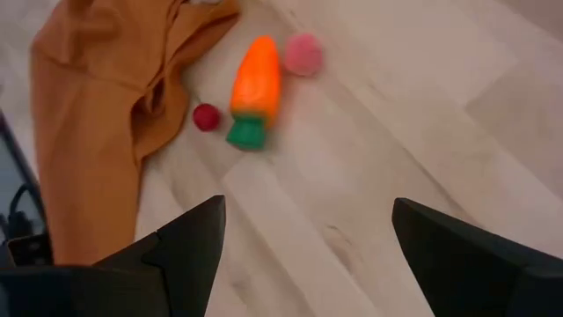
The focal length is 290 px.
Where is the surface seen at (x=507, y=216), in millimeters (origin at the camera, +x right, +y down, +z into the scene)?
(151, 36, 188)

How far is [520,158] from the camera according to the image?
0.616ft

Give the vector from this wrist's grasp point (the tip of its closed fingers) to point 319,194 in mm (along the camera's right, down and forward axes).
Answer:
(22, 8, 120)

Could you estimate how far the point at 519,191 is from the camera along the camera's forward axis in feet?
0.61

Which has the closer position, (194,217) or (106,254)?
(194,217)

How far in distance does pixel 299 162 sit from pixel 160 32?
0.18 metres

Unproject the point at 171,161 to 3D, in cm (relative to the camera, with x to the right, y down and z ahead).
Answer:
(-10.4, 0.0, 27.8)

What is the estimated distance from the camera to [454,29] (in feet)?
0.67

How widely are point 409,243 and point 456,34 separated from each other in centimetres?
17.9

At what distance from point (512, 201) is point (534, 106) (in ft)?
0.21

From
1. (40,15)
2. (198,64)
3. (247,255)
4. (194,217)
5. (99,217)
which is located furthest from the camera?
(40,15)

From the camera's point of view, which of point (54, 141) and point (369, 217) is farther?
point (54, 141)

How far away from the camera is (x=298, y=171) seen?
236 mm

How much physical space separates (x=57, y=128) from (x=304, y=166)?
0.27 m

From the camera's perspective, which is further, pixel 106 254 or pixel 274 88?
pixel 106 254

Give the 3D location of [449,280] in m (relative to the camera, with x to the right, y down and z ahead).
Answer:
(0.047, 0.033, 0.079)

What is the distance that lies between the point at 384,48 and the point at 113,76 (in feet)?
0.85

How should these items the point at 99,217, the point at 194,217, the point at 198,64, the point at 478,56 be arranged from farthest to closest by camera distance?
the point at 99,217
the point at 198,64
the point at 478,56
the point at 194,217

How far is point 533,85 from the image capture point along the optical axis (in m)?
0.19

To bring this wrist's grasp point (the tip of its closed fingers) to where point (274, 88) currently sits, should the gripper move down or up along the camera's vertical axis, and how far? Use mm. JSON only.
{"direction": "up", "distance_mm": 74}

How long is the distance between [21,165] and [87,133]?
0.12 meters

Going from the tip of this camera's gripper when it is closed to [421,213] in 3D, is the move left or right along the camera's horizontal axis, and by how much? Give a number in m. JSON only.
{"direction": "right", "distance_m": 0.035}

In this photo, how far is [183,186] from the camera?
27.2 cm

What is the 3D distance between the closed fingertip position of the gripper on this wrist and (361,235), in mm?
126

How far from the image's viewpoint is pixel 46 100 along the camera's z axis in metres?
0.31

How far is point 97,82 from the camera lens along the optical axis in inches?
11.74

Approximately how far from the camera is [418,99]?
0.21 meters
